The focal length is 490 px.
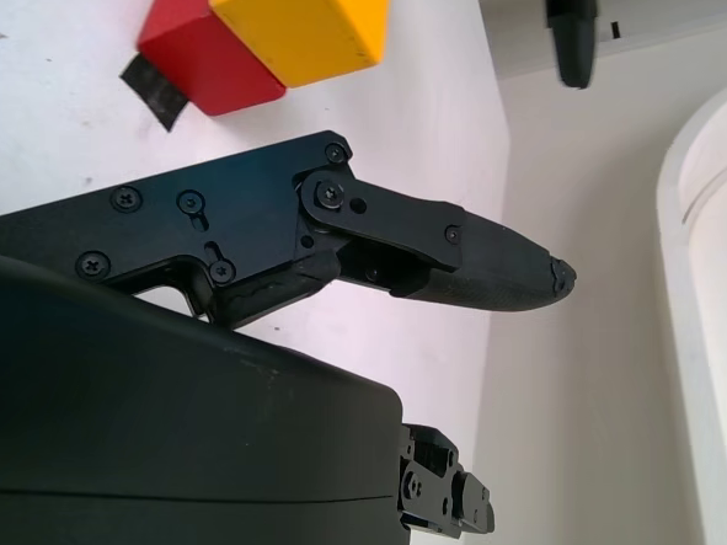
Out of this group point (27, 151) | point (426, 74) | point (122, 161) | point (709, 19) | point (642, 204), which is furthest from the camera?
point (709, 19)

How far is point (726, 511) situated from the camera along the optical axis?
56.8 centimetres

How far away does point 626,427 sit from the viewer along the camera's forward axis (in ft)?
3.007

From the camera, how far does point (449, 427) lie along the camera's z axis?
58.1cm

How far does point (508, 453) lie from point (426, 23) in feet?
2.671

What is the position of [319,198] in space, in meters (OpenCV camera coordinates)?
(-0.008, -0.013, 0.088)

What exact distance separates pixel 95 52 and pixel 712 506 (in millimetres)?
746

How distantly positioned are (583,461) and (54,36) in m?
1.014

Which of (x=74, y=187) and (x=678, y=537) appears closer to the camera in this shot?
(x=74, y=187)

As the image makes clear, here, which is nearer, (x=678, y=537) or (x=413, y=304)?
(x=413, y=304)

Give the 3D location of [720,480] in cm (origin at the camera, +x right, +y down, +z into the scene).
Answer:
(43.6, 25.4, 58.7)

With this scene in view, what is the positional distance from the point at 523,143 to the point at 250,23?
1.487 m

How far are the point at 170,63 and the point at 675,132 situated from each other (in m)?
1.474

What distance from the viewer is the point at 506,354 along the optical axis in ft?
3.658

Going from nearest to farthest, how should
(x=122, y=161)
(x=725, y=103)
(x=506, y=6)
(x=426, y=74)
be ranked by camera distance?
(x=122, y=161) < (x=426, y=74) < (x=725, y=103) < (x=506, y=6)

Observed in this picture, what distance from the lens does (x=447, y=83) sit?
60.9 centimetres

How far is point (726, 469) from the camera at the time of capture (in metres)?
0.592

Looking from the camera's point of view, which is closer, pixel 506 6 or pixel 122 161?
pixel 122 161

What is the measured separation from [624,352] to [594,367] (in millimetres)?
67

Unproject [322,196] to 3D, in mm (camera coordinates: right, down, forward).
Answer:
(-7, -14, 89)

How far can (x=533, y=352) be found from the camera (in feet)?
3.575

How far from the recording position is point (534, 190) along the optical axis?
1.379 metres

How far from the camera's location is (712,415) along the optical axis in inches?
24.85
